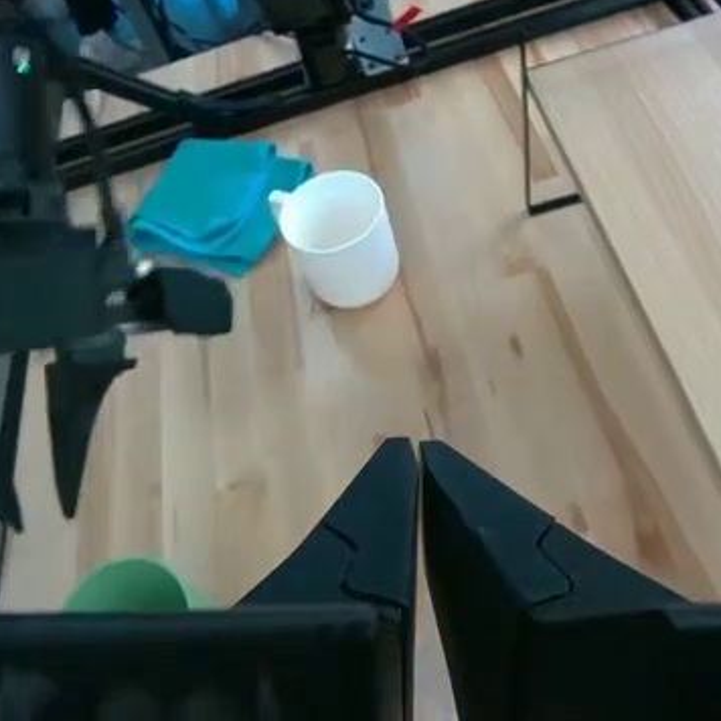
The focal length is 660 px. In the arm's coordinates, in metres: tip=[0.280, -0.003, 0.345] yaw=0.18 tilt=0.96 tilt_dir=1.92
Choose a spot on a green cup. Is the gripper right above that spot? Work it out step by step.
Green cup: at (134, 586)
Spot straight below the gripper: (511, 661)
Offset right in the picture ≈ -0.211 m
Offset up in the picture ≈ 0.052 m
Picture right, in the arm's axes = (cos(yaw), sin(yaw)) = (cos(0.18), sin(0.18)) = (0.984, 0.179)
Picture up, in the arm's axes = (-sin(yaw), cos(yaw)) = (-0.179, 0.984)
Move = offset right · picture right + offset up · picture up = -0.211 · (0.984, 0.179) + 0.052 · (-0.179, 0.984) = (-0.217, 0.013) m
Goal = tip + move = (0.280, -0.003) + (-0.217, 0.013) = (0.063, 0.010) m
Length of the move = √((-0.217)² + 0.013²) = 0.217 m
Lined up (within 0.02 m)? 0.217 ≥ 0.02, so no
